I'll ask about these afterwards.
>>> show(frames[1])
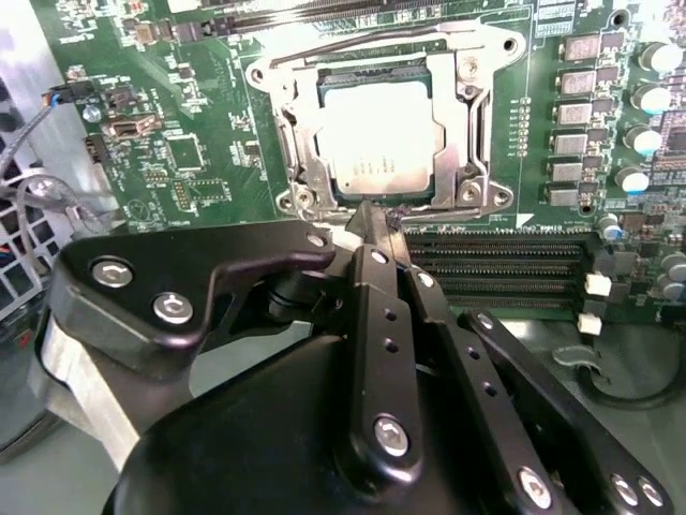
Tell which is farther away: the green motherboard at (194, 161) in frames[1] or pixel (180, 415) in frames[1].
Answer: The green motherboard at (194, 161) in frames[1] is farther.
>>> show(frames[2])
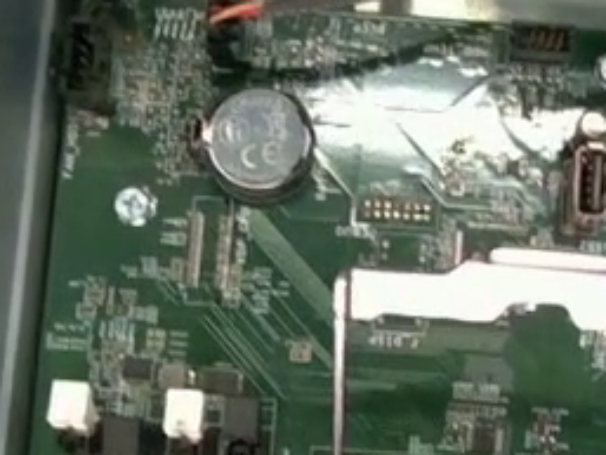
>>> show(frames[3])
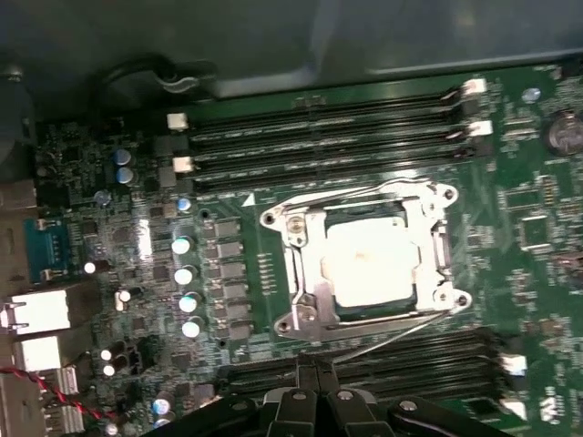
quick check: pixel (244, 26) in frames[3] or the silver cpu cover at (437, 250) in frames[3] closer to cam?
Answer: Pixel (244, 26) in frames[3], I think.
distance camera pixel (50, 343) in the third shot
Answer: That's 0.153 m.
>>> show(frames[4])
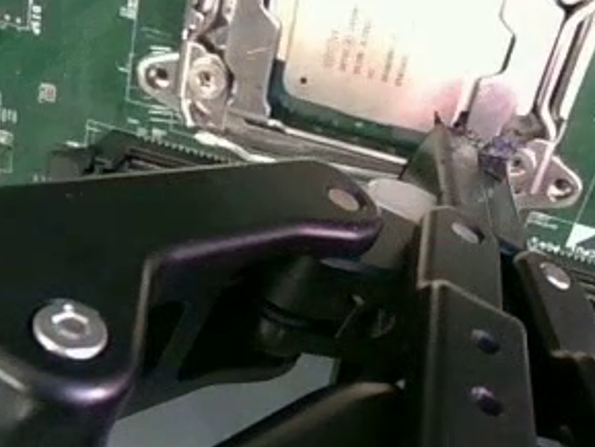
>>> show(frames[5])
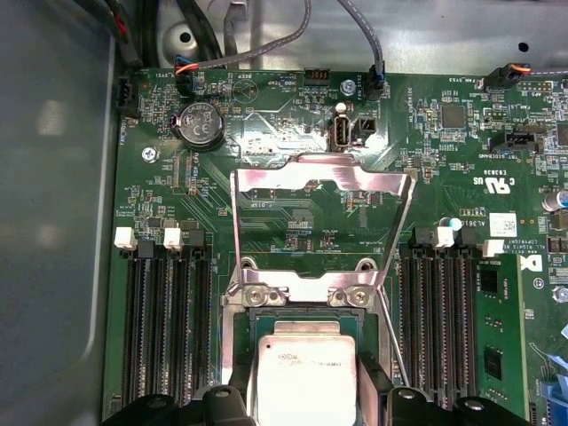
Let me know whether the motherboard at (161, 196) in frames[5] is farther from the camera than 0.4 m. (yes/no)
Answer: no
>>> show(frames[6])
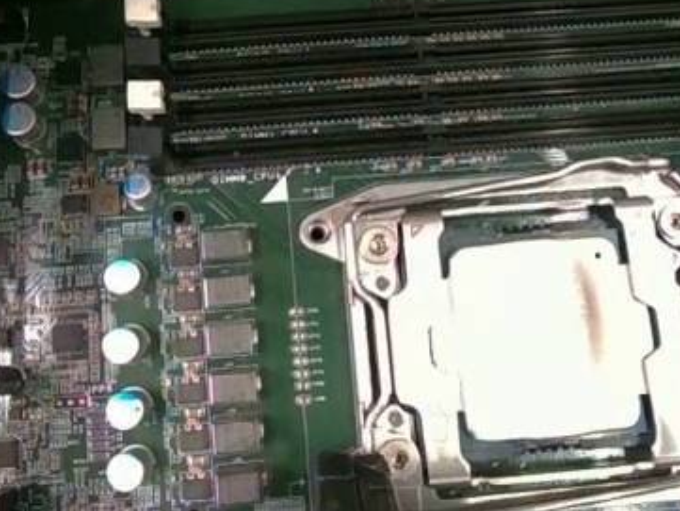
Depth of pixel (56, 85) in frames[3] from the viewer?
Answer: Its depth is about 0.146 m.
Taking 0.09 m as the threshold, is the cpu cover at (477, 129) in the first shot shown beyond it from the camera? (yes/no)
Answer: yes
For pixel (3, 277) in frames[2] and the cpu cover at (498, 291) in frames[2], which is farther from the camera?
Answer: It's pixel (3, 277) in frames[2].
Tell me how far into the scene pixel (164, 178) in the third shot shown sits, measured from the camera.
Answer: Around 0.176 m.
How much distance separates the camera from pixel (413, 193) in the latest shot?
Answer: Pixel (413, 193) in the latest shot sits about 0.175 m away.
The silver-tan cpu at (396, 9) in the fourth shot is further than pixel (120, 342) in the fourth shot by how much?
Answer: The silver-tan cpu at (396, 9) in the fourth shot is 0.087 m farther back.
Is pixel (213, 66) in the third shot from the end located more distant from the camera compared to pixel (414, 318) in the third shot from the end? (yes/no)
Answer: yes
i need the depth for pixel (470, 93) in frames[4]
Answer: Pixel (470, 93) in frames[4] sits about 0.168 m away.
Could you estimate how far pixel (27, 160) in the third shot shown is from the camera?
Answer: Approximately 0.172 m.
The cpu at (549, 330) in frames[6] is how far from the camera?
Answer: Estimated at 0.166 m.
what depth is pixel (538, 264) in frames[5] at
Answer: Looks like 0.165 m.
